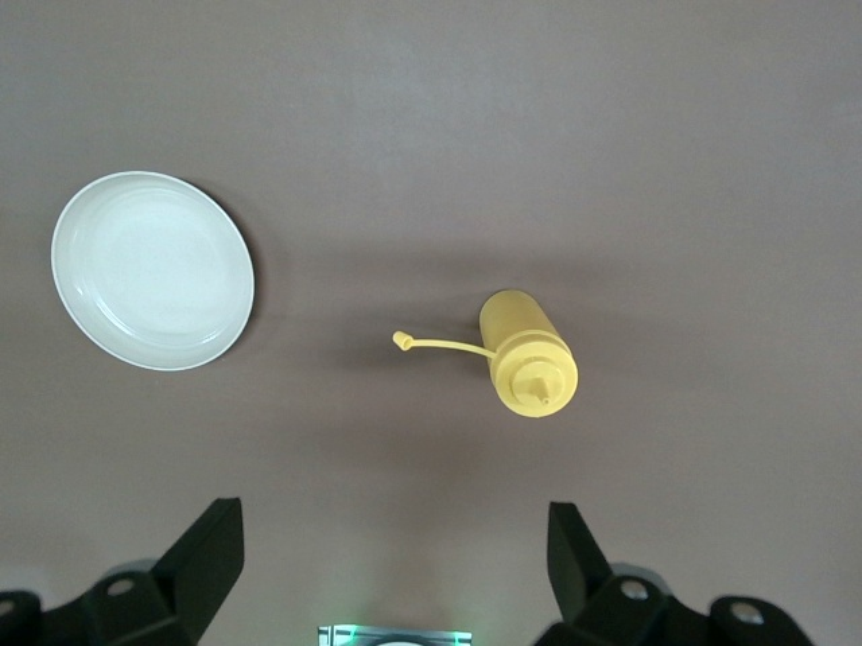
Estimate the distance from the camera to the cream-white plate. 0.526 m
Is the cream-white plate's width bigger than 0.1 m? yes
